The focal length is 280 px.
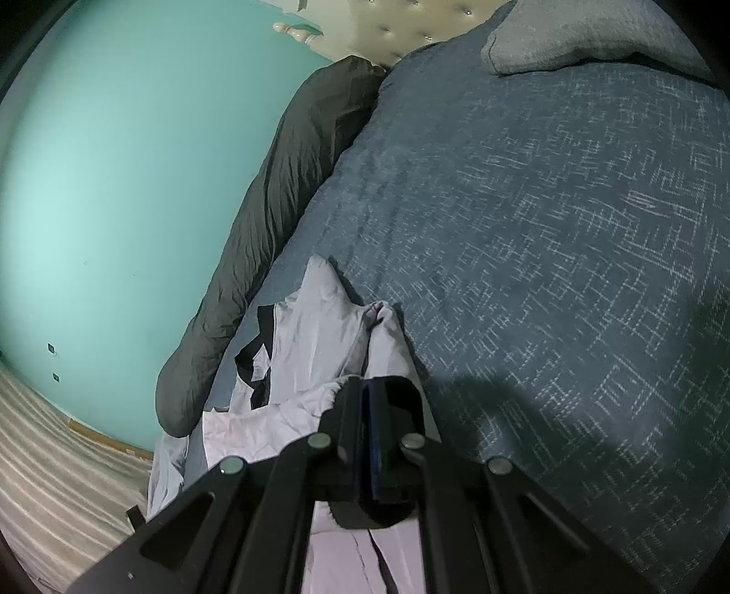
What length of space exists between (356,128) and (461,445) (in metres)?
0.918

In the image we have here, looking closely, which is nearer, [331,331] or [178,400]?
[331,331]

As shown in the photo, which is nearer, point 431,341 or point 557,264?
point 557,264

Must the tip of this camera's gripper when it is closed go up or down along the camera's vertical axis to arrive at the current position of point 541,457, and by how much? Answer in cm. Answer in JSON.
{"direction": "down", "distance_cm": 3.5}

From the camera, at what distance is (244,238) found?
892 mm

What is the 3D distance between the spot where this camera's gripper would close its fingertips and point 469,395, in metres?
0.077

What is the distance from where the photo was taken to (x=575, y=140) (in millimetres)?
134

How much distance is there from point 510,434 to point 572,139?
0.213 metres

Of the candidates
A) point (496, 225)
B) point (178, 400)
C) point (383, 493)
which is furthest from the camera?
point (178, 400)

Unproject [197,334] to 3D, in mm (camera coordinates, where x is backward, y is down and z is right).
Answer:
(-973, 88, -655)

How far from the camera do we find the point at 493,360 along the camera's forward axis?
159mm

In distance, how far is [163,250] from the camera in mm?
986

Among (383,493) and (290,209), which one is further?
(290,209)

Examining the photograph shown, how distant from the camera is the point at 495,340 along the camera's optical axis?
0.539 ft

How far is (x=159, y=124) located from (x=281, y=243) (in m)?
0.817

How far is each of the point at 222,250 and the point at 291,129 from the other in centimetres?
54.0

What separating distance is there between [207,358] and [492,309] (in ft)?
3.488

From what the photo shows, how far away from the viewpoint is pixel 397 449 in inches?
3.09

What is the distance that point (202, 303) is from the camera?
40.15 inches

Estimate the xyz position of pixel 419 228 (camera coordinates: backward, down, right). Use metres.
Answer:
(-0.295, -0.092, 0.062)

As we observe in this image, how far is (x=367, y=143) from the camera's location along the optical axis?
641 mm

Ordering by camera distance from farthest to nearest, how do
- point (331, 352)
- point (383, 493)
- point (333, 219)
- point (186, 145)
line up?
1. point (186, 145)
2. point (333, 219)
3. point (331, 352)
4. point (383, 493)

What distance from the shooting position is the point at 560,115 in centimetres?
14.6

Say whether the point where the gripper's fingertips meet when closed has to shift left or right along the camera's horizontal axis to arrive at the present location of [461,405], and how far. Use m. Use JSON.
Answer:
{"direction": "right", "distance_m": 0.062}

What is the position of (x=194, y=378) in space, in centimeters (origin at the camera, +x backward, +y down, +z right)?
(-97.2, 26.6, -68.5)

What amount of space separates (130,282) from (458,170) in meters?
1.409

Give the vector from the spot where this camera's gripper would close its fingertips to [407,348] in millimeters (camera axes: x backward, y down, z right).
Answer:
(-102, -7, 36)
